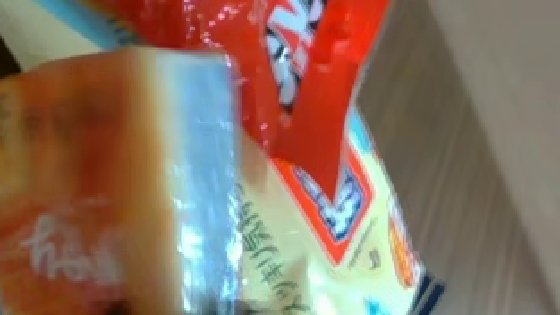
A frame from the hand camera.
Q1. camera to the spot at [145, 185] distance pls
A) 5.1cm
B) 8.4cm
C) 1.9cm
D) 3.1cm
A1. B

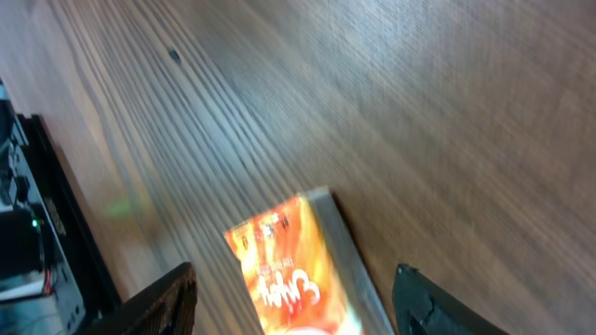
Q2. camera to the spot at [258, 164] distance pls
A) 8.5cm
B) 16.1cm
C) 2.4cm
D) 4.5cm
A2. B

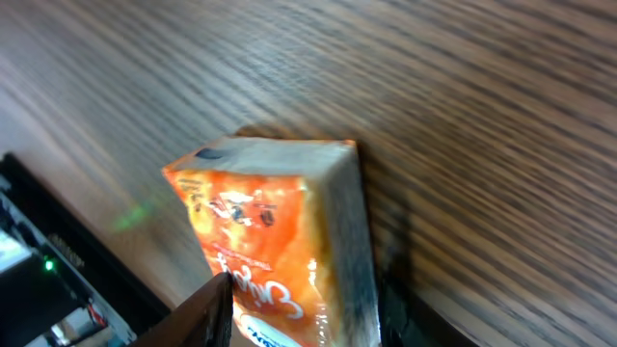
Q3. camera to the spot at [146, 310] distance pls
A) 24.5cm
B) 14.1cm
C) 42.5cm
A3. A

